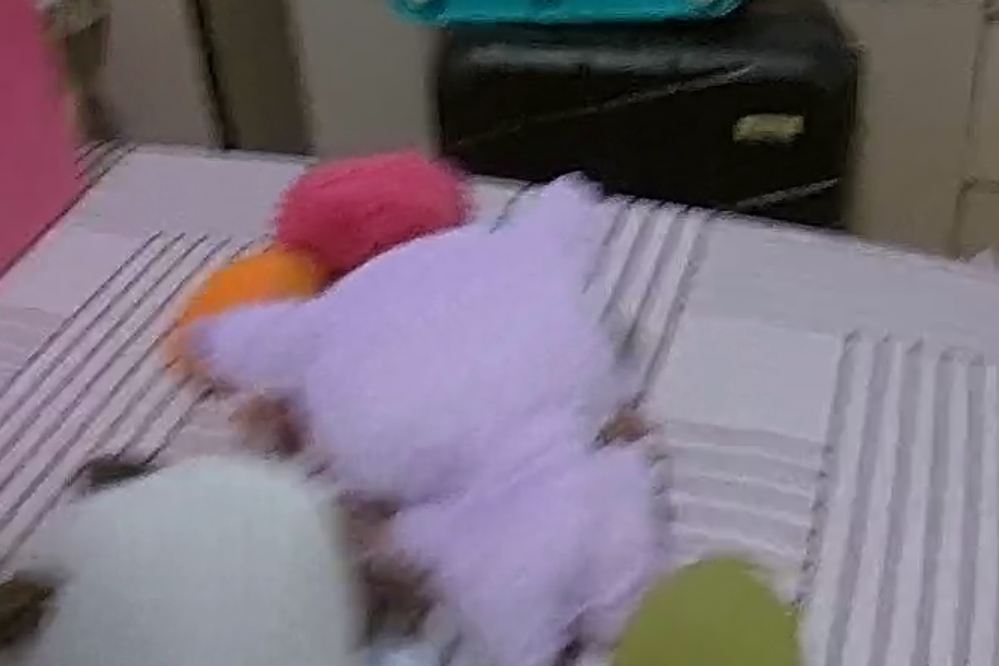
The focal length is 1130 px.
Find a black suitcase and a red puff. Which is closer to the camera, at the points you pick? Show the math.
Black suitcase: pixel (725, 109), depth ≈ 83.3 cm
Red puff: pixel (348, 211), depth ≈ 31.3 cm
Depths: 31.3 < 83.3
Closer to the camera: red puff
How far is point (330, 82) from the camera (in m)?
1.140
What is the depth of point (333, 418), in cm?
23.4
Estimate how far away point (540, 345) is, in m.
0.242
